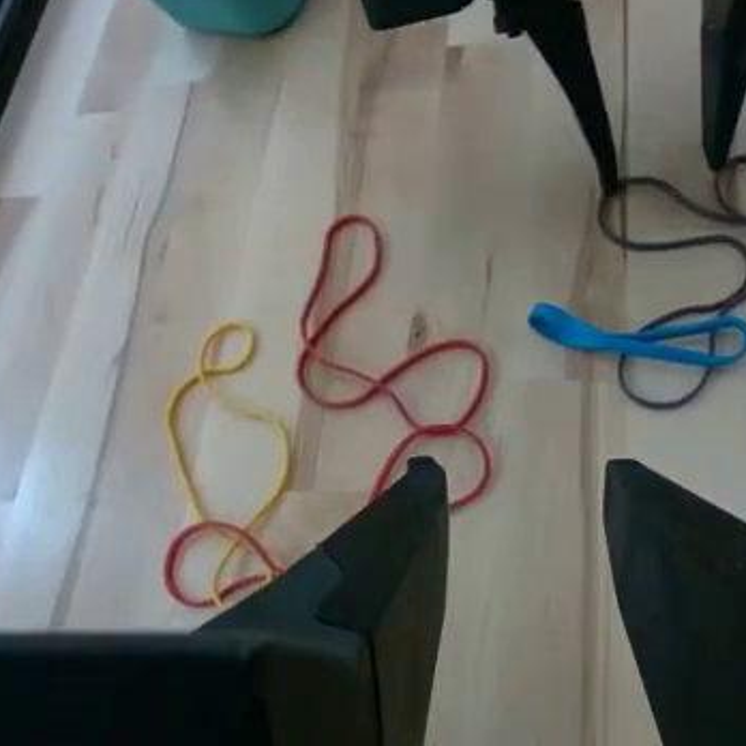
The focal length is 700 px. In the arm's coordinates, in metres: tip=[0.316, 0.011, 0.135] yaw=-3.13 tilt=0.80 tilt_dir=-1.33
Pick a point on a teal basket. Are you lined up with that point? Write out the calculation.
Teal basket: at (260, 13)
Where the gripper would land if lowered vertically: (591, 592)
Error right in the picture ≈ -0.146 m
Error up in the picture ≈ 0.288 m
Picture right, in the arm's axes = (cos(yaw), sin(yaw)) = (cos(-3.13), sin(-3.13)) = (-1.000, -0.012)
Picture up, in the arm's axes = (-sin(yaw), cos(yaw)) = (0.012, -1.000)
Move = error right × picture right + error up × picture up = -0.146 × (-1.000, -0.012) + 0.288 × (0.012, -1.000) = (0.149, -0.286) m
Goal = tip + move = (0.316, 0.011) + (0.149, -0.286) = (0.465, -0.275) m
Length of the move = √(0.149² + (-0.286)²) = 0.322 m
Lined up (within 0.02 m)? 0.322 ≥ 0.02, so no
